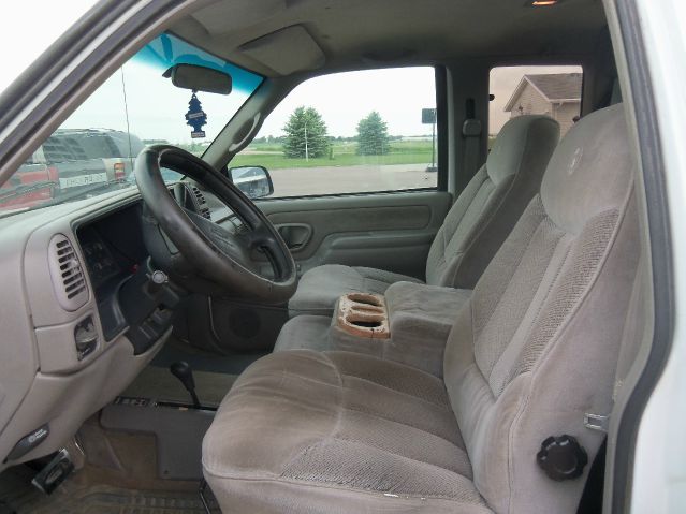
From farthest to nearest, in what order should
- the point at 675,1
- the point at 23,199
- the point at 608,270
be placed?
the point at 23,199 → the point at 608,270 → the point at 675,1

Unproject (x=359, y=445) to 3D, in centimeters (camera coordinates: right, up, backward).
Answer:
(3, -37, -125)

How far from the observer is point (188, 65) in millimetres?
2419

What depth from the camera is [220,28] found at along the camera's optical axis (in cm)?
222

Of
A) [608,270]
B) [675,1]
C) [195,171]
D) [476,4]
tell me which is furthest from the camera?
[476,4]

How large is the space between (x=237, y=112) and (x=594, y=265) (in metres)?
2.22

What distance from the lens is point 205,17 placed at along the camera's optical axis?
2.05m

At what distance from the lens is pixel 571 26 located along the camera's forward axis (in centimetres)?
271

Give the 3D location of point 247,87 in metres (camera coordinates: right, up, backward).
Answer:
(-0.44, 0.78, -2.93)

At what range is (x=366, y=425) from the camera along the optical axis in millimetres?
1358

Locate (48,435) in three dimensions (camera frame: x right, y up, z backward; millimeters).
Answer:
(-669, -405, -1443)

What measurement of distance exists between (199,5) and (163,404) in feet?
4.14

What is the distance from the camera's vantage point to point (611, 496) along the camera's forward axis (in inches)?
37.5

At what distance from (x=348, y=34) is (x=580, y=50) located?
1181 mm

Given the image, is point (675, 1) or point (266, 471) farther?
point (266, 471)

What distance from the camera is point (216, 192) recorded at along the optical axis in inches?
75.7

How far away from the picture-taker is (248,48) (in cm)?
254

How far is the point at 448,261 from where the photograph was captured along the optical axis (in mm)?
2537

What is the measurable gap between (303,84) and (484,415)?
2.19 m

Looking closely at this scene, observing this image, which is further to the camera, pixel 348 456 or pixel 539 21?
pixel 539 21

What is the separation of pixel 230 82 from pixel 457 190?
131cm

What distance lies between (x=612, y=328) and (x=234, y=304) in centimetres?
184
